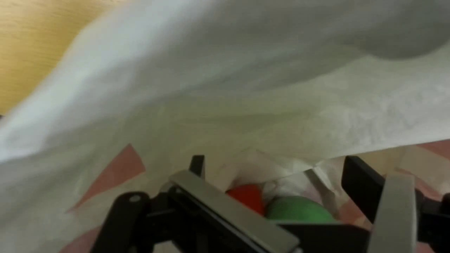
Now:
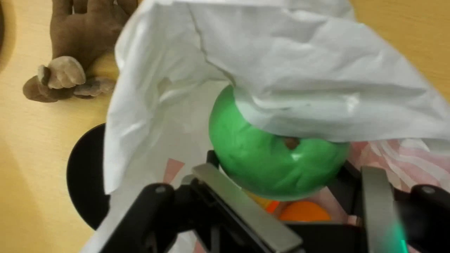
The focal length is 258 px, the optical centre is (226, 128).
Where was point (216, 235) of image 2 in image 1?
on the gripper
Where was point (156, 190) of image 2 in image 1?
on the gripper
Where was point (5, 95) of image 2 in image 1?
out of view
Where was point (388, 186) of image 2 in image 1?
on the gripper
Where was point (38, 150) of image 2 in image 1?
out of view
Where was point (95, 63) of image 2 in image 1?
out of view
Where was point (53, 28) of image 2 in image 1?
out of view
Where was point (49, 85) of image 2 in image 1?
out of view
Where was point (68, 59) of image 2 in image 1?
out of view
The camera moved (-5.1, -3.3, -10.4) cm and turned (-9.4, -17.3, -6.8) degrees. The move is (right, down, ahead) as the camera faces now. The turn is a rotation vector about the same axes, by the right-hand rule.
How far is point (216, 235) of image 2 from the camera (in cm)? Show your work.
Same point in image 1: it moves with the camera, so can't triangulate
Depth ≈ 9.9 cm
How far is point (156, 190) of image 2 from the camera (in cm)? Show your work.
Same point in image 1: it moves with the camera, so can't triangulate
Depth ≈ 10.6 cm
